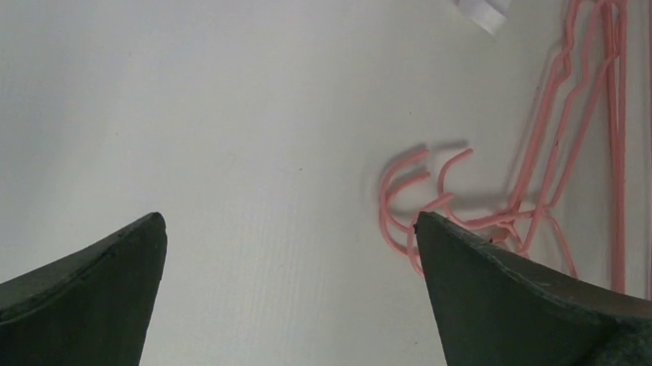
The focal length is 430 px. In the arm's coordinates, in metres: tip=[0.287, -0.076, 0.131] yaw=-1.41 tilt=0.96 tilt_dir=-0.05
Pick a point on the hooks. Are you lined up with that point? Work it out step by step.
Hooks: pixel (444, 198)
Spot straight below the gripper: (235, 208)
Offset right in the picture ≈ 0.152 m
Offset up in the picture ≈ 0.004 m
Picture right, in the arm's axes = (cos(yaw), sin(yaw)) = (cos(-1.41), sin(-1.41)) = (0.160, -0.987)
Picture up, in the arm's axes = (-sin(yaw), cos(yaw)) = (0.987, 0.160)
Move = offset right × picture right + offset up × picture up = 0.152 × (0.160, -0.987) + 0.004 × (0.987, 0.160) = (0.028, -0.149) m
New position = tip + move = (0.287, -0.076) + (0.028, -0.149) = (0.315, -0.225) m
Distance to move = √(0.028² + (-0.149)²) = 0.152 m
Lined up (within 0.02 m)? 0.152 ≥ 0.02, so no
